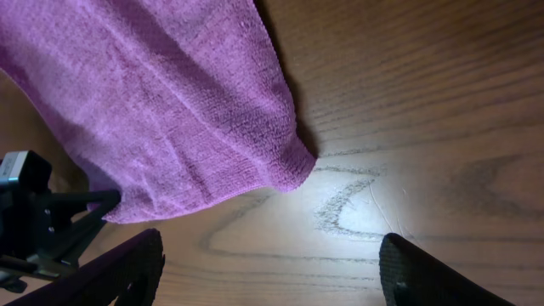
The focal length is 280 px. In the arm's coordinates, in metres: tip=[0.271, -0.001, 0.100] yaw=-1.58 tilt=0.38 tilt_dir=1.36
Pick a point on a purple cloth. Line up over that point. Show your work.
Purple cloth: at (148, 76)
Going straight down, the gripper lands at: (328, 149)
Error right in the picture ≈ -0.151 m
Error up in the picture ≈ 0.045 m
Picture right, in the arm's axes = (cos(yaw), sin(yaw)) = (cos(-1.58), sin(-1.58)) = (-0.009, -1.000)
Picture up, in the arm's axes = (-sin(yaw), cos(yaw)) = (1.000, -0.009)
Move = error right × picture right + error up × picture up = -0.151 × (-0.009, -1.000) + 0.045 × (1.000, -0.009) = (0.046, 0.151) m
New position = tip + move = (0.271, -0.001) + (0.046, 0.151) = (0.317, 0.150) m
Distance to move = √(0.046² + 0.151²) = 0.158 m
Lined up already (within 0.02 m)? 0.158 ≥ 0.02, so no
